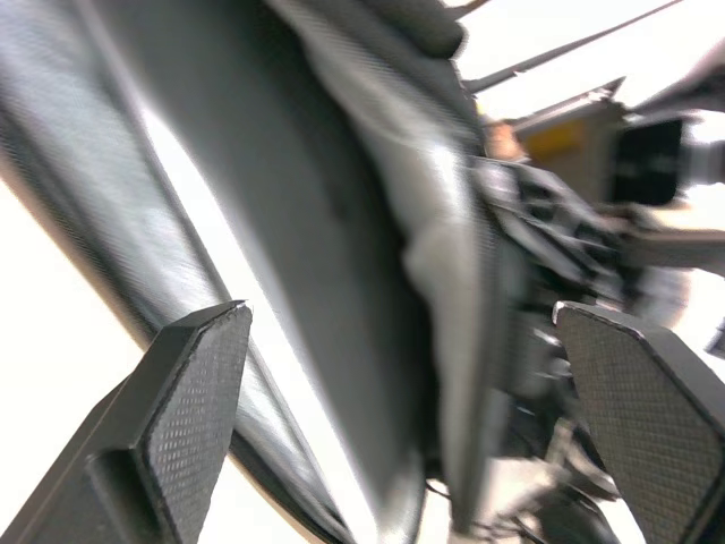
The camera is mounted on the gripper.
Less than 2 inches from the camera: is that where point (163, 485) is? No
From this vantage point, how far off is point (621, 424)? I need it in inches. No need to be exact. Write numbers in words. Three inches
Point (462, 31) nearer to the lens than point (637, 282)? Yes
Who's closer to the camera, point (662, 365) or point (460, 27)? Point (662, 365)
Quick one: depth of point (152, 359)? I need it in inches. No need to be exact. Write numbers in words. Three inches
